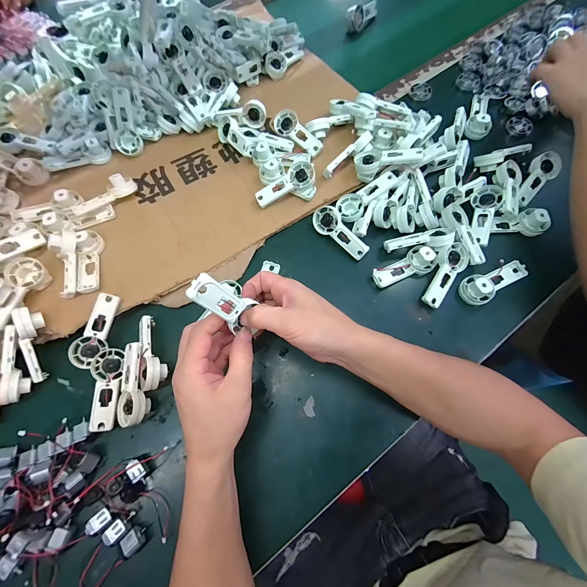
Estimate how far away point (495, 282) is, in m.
0.353
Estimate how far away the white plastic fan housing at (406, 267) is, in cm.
37.8
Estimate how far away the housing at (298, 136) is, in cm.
44.8
